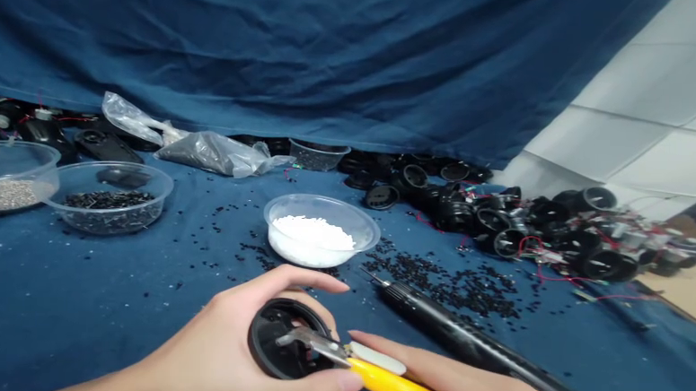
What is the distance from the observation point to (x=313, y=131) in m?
0.642

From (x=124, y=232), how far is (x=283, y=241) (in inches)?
7.31

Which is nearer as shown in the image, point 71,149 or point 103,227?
point 103,227

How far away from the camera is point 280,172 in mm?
562

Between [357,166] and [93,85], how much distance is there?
1.851 ft

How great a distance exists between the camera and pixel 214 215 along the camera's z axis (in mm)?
370

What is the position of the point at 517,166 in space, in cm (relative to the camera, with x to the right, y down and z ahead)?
(37.5, -8.4, 81.4)

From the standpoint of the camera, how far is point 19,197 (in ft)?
0.804

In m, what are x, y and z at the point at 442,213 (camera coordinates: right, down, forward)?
(0.152, 0.044, 0.542)

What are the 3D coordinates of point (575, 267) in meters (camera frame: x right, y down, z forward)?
(0.327, 0.147, 0.525)

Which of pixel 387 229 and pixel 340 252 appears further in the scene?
pixel 387 229

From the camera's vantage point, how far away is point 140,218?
0.295 meters

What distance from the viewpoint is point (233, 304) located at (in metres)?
0.139

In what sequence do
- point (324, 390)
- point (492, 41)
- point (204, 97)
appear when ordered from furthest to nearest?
point (492, 41) > point (204, 97) > point (324, 390)

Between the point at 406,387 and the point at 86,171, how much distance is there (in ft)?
1.597

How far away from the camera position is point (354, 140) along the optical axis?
2.223ft

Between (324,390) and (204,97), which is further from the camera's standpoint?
(204,97)

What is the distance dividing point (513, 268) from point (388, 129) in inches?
16.41

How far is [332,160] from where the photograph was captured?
2.166 ft

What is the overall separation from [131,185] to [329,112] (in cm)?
43.9

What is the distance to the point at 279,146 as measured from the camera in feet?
2.075

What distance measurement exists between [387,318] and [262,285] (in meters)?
0.204

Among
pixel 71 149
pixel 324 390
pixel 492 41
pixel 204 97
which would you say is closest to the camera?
pixel 324 390
